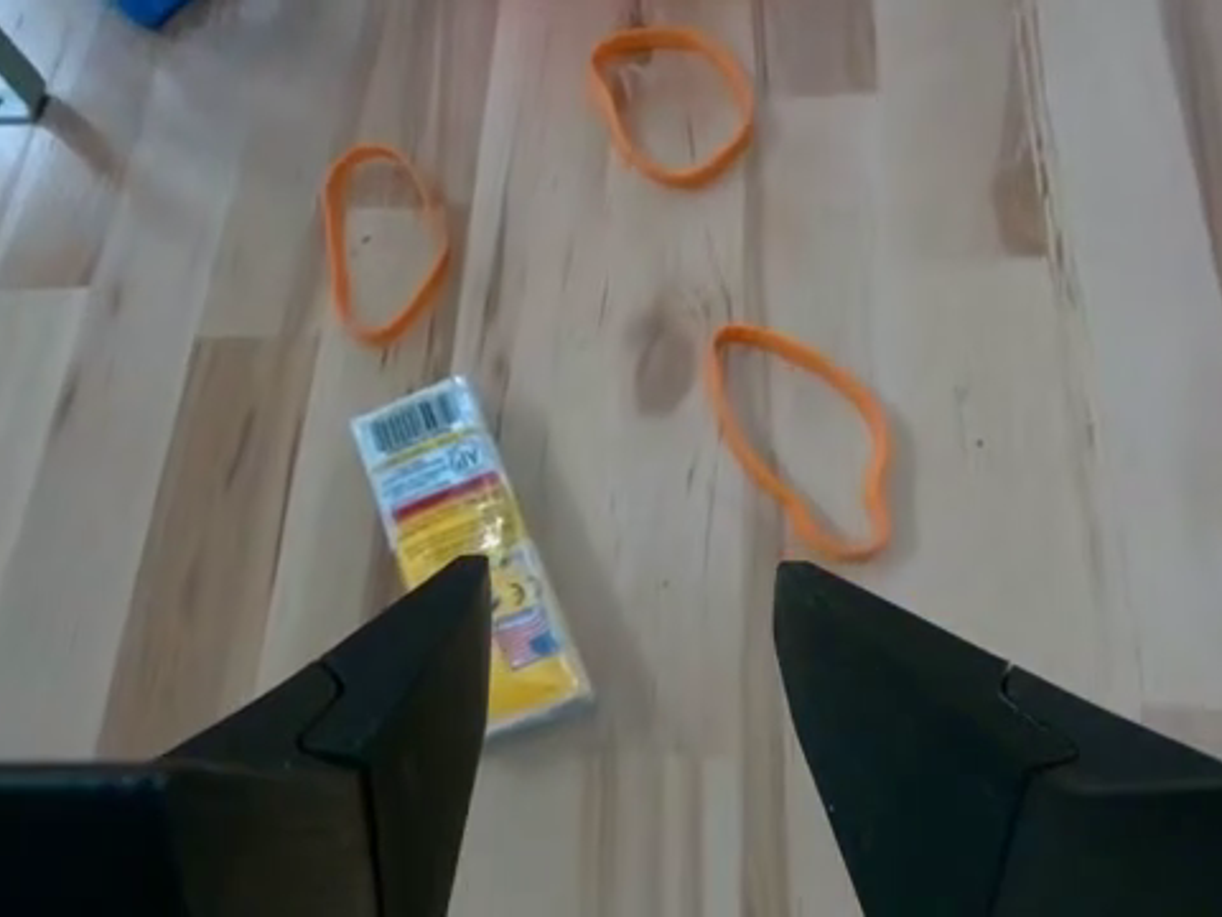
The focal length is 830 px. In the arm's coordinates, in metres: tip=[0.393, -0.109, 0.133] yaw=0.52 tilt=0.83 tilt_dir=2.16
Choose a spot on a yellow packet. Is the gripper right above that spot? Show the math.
Yellow packet: at (451, 513)
Going straight down, the gripper lands at: (629, 746)
Offset right in the picture ≈ -0.046 m
Offset up in the picture ≈ 0.057 m
Picture right, in the arm's axes = (cos(yaw), sin(yaw)) = (cos(0.52), sin(0.52)) = (0.868, 0.497)
Picture up, in the arm's axes = (-sin(yaw), cos(yaw)) = (-0.497, 0.868)
Move = offset right × picture right + offset up × picture up = -0.046 × (0.868, 0.497) + 0.057 × (-0.497, 0.868) = (-0.068, 0.027) m
Goal = tip + move = (0.393, -0.109) + (-0.068, 0.027) = (0.325, -0.082) m
Length of the move = √((-0.068)² + 0.027²) = 0.073 m
Lined up (within 0.02 m)? 0.073 ≥ 0.02, so no
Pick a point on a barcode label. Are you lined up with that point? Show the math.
Barcode label: at (428, 416)
Going straight down, the gripper lands at: (629, 746)
Offset right in the picture ≈ -0.053 m
Offset up in the picture ≈ 0.086 m
Picture right, in the arm's axes = (cos(yaw), sin(yaw)) = (cos(0.52), sin(0.52)) = (0.868, 0.497)
Picture up, in the arm's axes = (-sin(yaw), cos(yaw)) = (-0.497, 0.868)
Move = offset right × picture right + offset up × picture up = -0.053 × (0.868, 0.497) + 0.086 × (-0.497, 0.868) = (-0.089, 0.048) m
Goal = tip + move = (0.393, -0.109) + (-0.089, 0.048) = (0.304, -0.061) m
Length of the move = √((-0.089)² + 0.048²) = 0.101 m
Lined up (within 0.02 m)? 0.101 ≥ 0.02, so no
